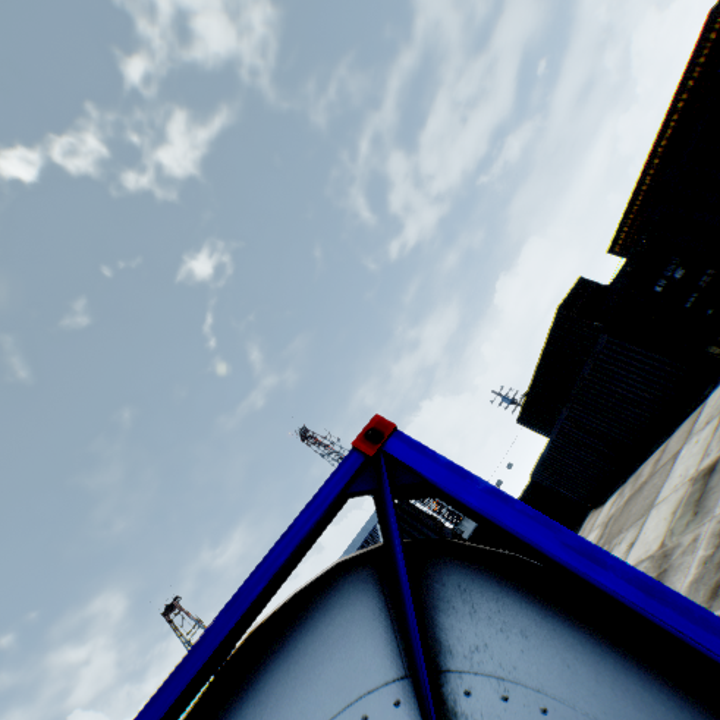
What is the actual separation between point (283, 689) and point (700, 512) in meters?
8.72

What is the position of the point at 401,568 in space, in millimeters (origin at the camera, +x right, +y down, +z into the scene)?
(175, 922, 2000)

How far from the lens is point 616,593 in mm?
1874

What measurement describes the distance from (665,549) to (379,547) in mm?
8695

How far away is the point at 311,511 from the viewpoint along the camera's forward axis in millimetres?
2181

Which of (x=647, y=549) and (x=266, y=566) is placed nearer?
(x=266, y=566)

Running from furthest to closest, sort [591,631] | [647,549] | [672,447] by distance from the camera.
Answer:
1. [672,447]
2. [647,549]
3. [591,631]

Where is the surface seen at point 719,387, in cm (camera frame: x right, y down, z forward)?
(888, 81, 1252)

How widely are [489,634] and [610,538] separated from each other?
14385 millimetres

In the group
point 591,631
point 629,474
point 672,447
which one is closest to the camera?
point 591,631

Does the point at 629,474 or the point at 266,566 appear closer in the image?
the point at 266,566

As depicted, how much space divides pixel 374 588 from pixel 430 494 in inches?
22.5

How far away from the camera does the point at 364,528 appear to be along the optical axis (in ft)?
10.1

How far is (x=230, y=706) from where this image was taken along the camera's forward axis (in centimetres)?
187

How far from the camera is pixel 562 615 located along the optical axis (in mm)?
1996

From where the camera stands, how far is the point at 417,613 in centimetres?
190

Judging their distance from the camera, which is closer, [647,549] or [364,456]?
[364,456]

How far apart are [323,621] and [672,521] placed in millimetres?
9688

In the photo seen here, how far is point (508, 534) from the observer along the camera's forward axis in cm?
212

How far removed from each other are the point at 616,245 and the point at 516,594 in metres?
32.8

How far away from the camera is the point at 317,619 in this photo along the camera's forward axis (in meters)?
2.05

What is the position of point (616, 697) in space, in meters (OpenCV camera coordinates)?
(0.97, 1.29, 1.76)

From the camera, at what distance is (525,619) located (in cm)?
197
